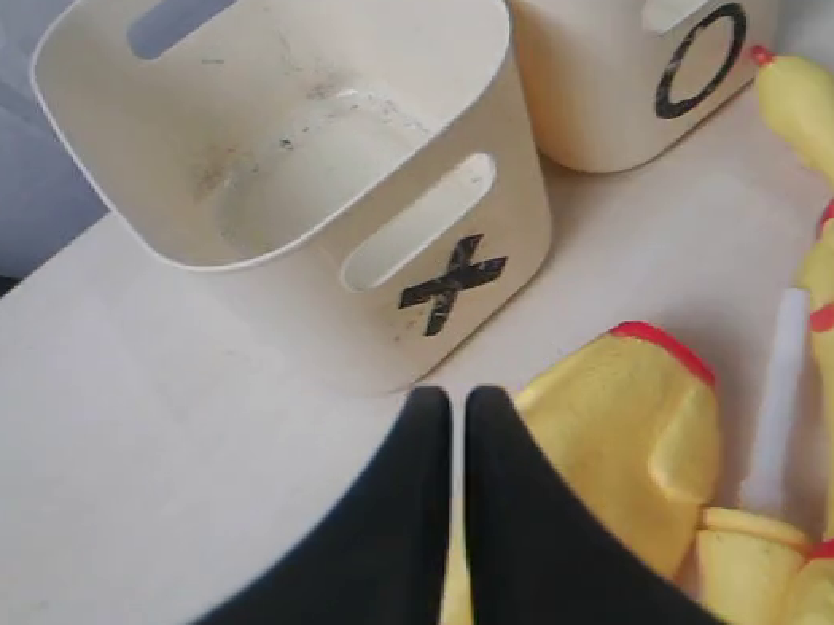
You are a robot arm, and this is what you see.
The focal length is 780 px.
The forward offset of the whole rubber chicken seen at column 621, row 415 from the gripper's fingertips along the gripper's axis is 0.16 metres.
Seen from the wrist camera, the whole rubber chicken seen at column 621, row 415 is offset from the fingertips by 0.06 metres right.
